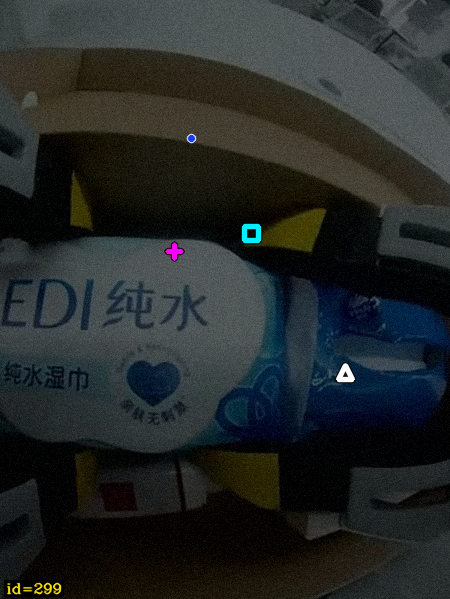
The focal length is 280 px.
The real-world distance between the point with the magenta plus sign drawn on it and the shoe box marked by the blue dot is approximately 4.1 centimetres.
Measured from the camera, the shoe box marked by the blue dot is 7.5 centimetres away.
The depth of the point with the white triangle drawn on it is 10.9 centimetres.
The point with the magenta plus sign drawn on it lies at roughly 9.8 centimetres from the camera.
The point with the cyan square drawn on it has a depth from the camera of 11.7 centimetres.
